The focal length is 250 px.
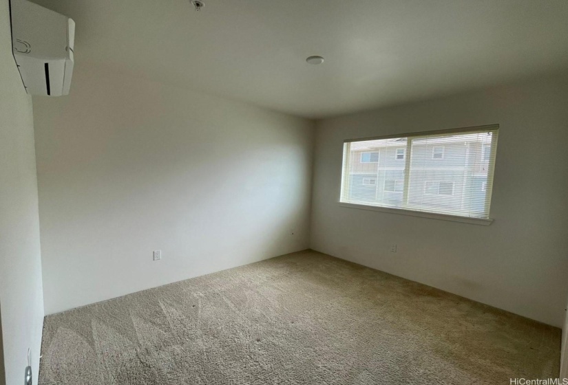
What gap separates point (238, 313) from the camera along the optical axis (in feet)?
8.17

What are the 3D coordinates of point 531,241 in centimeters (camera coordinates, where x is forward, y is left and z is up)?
(253, -255, -51)

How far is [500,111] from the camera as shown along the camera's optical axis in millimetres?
2676

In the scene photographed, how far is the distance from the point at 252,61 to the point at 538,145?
2.95m

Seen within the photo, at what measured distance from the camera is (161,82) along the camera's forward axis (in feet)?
9.30

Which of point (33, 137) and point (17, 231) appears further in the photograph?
point (33, 137)

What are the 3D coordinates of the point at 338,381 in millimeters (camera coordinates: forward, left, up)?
(1681, -371, -1296)

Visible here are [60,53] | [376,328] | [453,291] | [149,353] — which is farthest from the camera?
[453,291]

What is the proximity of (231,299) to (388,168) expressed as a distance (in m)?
2.81

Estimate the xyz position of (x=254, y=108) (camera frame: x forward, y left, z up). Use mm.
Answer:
(3738, 450, 1271)

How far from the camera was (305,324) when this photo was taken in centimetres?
234

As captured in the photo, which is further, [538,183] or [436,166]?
[436,166]

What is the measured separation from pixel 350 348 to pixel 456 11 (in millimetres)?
2488

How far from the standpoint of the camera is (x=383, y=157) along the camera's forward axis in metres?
3.72

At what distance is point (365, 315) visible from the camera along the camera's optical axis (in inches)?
98.4

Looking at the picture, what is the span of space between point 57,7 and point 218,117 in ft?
6.13

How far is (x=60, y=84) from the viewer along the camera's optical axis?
6.03 feet

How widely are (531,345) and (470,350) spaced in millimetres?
592

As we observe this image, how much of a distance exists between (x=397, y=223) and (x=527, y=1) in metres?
2.64

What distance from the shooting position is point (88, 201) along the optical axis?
8.16 ft

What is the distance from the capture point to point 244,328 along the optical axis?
2236 millimetres

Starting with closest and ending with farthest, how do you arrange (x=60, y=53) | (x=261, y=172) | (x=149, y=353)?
(x=60, y=53)
(x=149, y=353)
(x=261, y=172)

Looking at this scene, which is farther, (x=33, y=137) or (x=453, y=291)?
(x=453, y=291)
